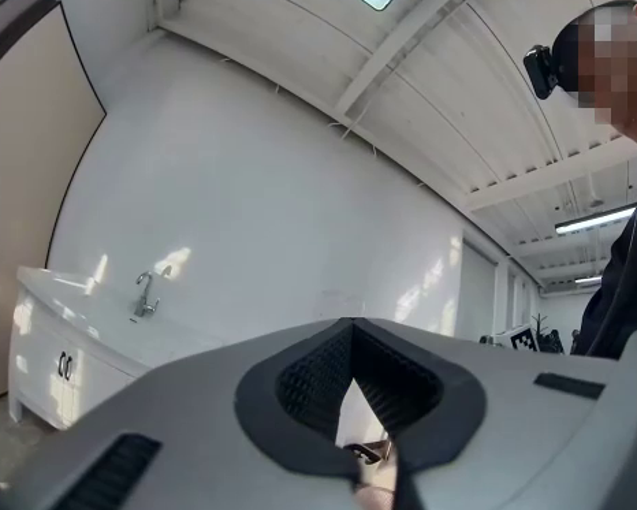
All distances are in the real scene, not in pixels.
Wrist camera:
Straight-line distance, the point at [287, 171] to the point at [412, 252]: 1.44 metres.
Measured from the camera, the farther of the point at [279, 261] and the point at [480, 286] is the point at [480, 286].
Seen from the camera, the point at [377, 112] lies at a depth of 1.59 metres.
Of the point at [457, 231] and the point at [256, 142], the one farther from the camera is the point at [457, 231].
Looking through the camera, the point at [287, 171] is about 1.55 metres away.
The point at [412, 252] lies at roughly 1.98 metres from the camera.
Between the point at [279, 261] and the point at [457, 231], the distance is 2.32 metres.
